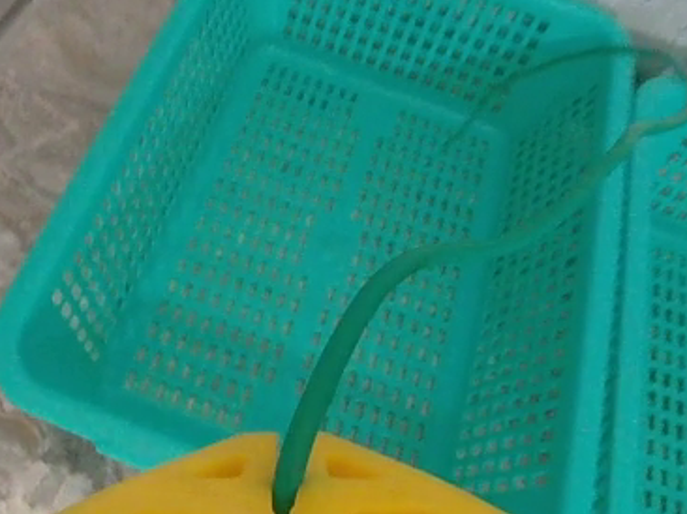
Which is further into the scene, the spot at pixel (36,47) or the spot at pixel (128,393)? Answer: The spot at pixel (36,47)
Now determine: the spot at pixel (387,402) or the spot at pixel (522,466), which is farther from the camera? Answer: The spot at pixel (387,402)
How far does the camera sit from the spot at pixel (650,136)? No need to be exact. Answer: 43 cm
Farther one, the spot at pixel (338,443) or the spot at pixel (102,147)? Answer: The spot at pixel (102,147)
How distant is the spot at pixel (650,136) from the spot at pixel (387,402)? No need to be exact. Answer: 21 cm
